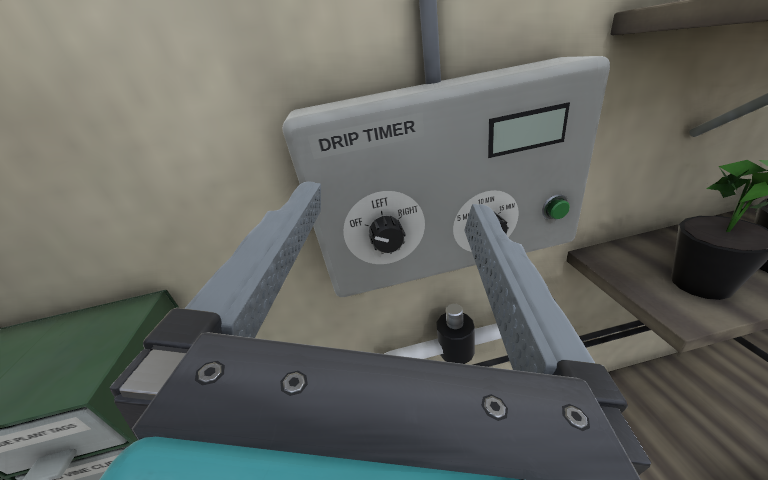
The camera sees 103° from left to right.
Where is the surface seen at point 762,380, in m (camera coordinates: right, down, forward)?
(0.760, 0.282, 0.610)

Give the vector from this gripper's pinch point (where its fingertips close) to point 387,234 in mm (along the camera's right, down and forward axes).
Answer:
(-3, 13, 122)

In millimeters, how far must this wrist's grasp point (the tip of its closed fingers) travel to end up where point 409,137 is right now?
127

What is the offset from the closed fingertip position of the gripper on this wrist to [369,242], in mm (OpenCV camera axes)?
(-21, 21, 149)

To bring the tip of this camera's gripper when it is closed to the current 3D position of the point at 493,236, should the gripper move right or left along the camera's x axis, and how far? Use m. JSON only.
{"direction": "right", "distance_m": 0.042}

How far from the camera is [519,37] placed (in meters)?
0.309

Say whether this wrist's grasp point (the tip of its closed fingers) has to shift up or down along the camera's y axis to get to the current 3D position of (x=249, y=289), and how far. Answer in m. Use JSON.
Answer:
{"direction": "down", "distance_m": 0.032}

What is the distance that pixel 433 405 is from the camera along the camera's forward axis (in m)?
0.055

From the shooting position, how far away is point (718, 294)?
349mm

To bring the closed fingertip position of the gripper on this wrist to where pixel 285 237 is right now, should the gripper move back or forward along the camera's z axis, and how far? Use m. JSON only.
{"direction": "back", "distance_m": 0.053}

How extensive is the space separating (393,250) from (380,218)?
0.112ft

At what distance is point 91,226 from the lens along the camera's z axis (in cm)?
32.7

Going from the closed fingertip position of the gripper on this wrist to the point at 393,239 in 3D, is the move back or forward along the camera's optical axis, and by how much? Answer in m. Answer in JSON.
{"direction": "forward", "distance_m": 0.126}

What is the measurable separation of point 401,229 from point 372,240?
0.030 metres

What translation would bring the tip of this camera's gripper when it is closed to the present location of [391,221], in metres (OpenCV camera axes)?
(0.001, 0.000, 0.128)

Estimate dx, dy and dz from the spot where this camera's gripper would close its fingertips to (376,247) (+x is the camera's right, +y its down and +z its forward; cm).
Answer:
(-1.3, 2.5, 12.8)

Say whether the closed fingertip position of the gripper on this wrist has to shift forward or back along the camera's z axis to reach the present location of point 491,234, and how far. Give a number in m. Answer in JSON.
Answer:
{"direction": "back", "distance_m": 0.032}

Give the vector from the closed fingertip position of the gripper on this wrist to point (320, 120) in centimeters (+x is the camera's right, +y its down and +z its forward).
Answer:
(-5.9, -8.1, 8.4)

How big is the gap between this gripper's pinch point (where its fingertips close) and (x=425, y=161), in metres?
0.133
